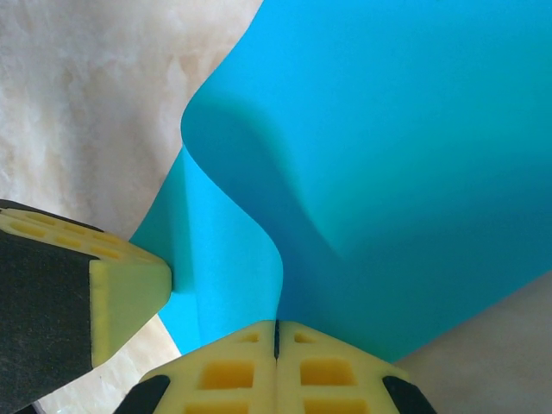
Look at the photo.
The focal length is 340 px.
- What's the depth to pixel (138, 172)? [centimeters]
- Depth: 15 centimeters.
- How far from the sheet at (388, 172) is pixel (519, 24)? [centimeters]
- About 4 centimeters apart.
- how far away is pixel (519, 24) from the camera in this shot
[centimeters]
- Depth: 6 centimeters.
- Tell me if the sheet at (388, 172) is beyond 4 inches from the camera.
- No
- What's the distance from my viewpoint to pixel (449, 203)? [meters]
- I'd estimate 0.07 meters.
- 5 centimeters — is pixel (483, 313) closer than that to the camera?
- No
